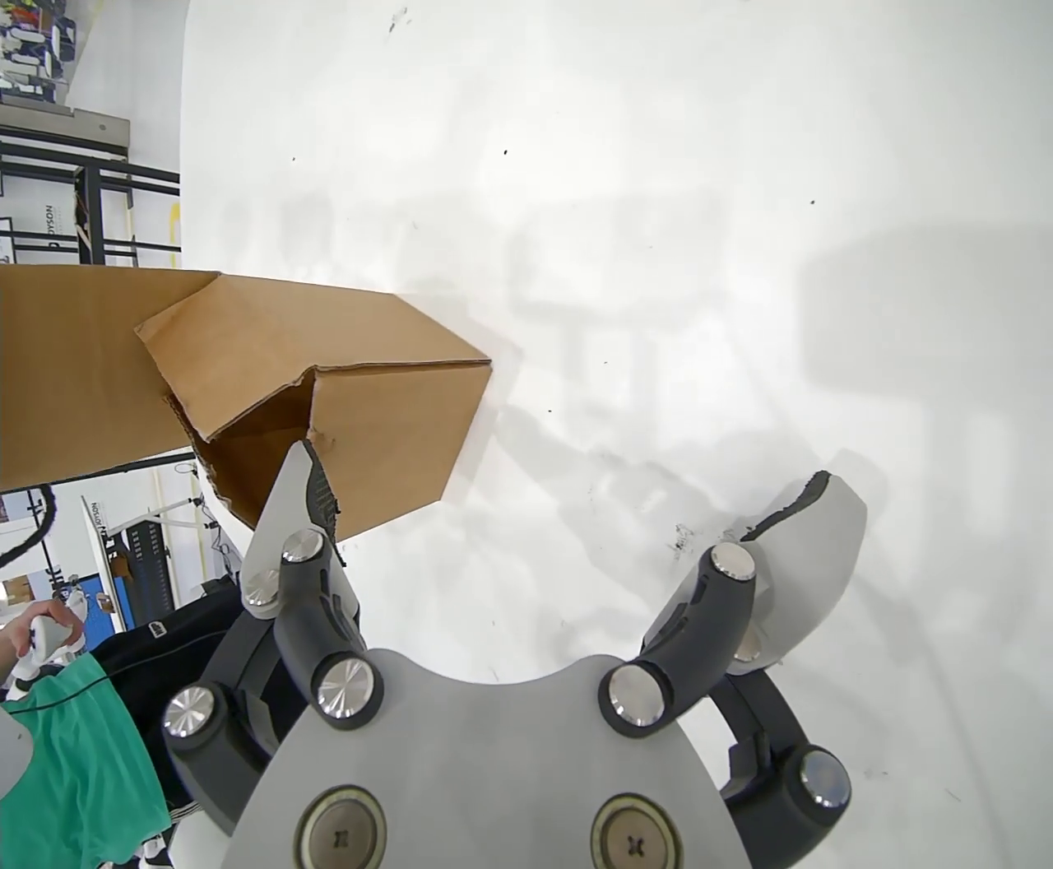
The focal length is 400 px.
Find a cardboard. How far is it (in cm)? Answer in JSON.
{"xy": [341, 372], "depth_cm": 12.1}
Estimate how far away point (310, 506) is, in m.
0.100
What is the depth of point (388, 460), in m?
0.162
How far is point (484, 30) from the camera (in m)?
0.150
